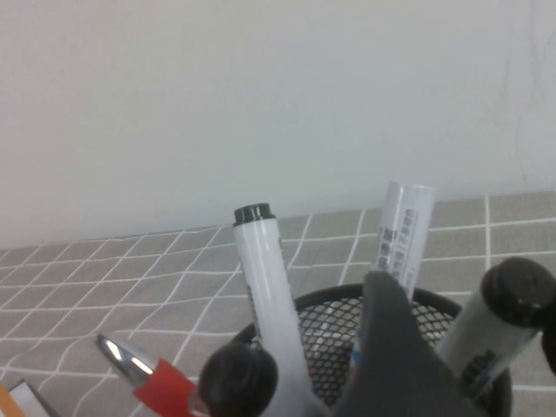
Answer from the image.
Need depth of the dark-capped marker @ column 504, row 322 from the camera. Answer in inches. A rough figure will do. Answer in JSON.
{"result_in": 4}
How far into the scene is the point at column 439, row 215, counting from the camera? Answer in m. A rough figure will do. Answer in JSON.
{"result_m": 0.44}
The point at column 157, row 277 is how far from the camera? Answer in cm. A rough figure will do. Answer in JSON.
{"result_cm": 47}
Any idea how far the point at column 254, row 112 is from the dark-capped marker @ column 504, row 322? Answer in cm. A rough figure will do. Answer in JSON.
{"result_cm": 38}
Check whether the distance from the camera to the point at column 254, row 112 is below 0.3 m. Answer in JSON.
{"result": false}
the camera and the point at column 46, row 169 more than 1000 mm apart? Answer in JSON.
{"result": false}
